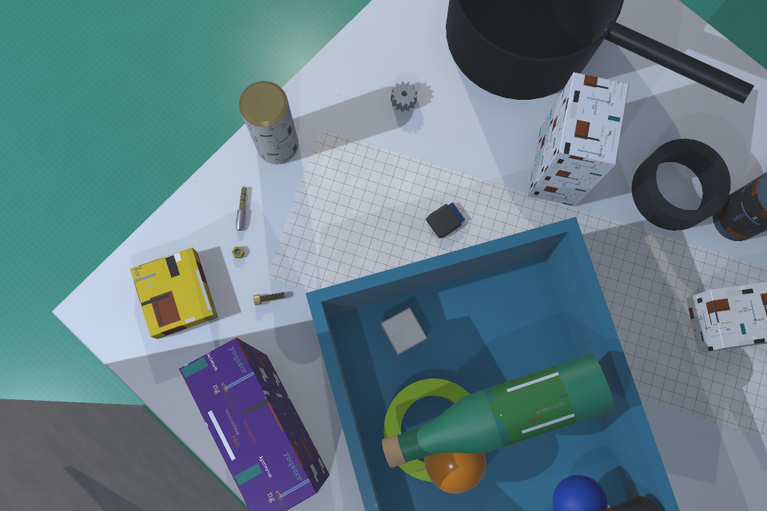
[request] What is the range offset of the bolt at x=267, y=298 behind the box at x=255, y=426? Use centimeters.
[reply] 23 cm
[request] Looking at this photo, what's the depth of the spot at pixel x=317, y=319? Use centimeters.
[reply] 79 cm
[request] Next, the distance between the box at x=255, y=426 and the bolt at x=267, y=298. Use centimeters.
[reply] 25 cm
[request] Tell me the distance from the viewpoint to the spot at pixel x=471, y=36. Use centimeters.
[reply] 88 cm
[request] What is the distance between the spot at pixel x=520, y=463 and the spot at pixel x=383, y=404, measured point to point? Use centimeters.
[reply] 17 cm
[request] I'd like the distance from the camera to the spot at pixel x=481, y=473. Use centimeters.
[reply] 80 cm
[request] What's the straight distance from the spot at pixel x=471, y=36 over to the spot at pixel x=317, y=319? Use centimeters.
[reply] 37 cm
